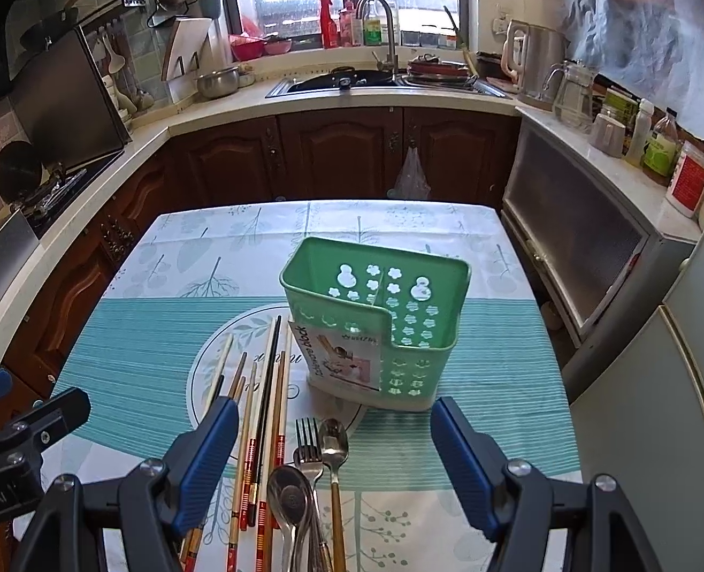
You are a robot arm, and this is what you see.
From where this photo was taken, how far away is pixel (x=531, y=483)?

approximately 0.062 metres

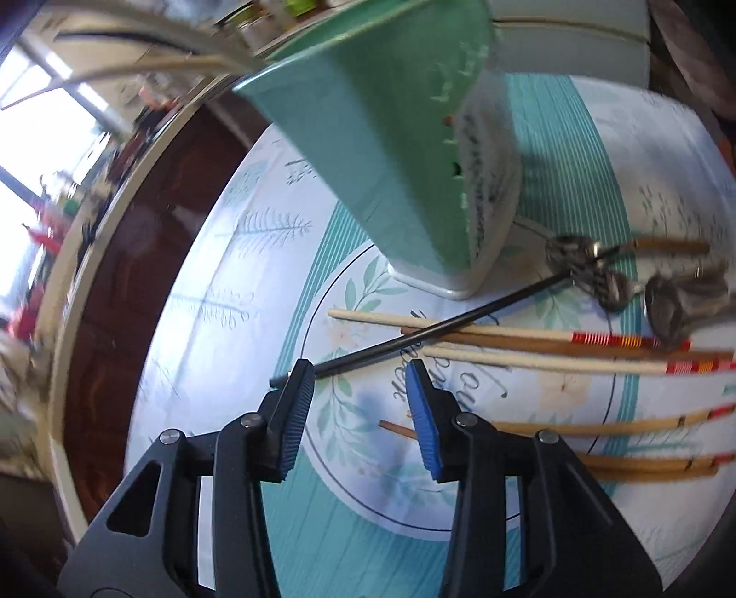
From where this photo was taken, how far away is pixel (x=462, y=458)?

approximately 0.065 metres

